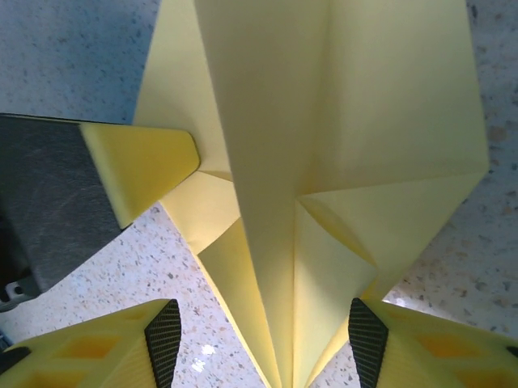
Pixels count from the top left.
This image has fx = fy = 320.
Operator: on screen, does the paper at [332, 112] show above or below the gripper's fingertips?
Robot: above
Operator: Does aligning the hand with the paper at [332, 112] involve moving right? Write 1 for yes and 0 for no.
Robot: 1
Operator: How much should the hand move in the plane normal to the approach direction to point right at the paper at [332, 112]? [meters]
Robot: right 0.021 and up 0.052
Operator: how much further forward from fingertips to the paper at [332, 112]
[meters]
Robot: 0.032
